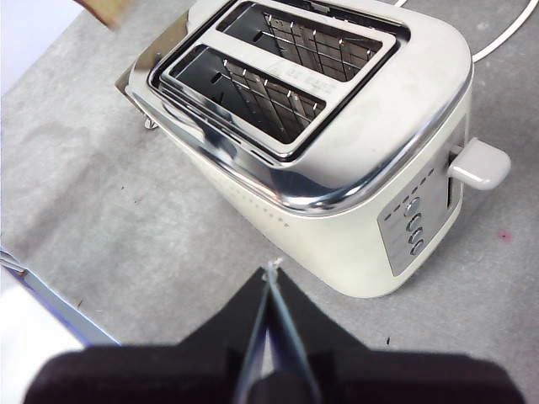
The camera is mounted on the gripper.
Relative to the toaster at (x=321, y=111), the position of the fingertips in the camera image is lower.
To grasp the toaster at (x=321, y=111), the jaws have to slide right.
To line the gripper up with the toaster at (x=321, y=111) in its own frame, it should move 2.8 centimetres to the right and 3.9 centimetres up.
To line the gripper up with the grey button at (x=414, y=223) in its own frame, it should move 9.2 centimetres to the right and 3.3 centimetres down.
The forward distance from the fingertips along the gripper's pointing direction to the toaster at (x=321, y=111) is 12.2 centimetres.
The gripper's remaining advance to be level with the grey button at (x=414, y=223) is 11.5 centimetres.
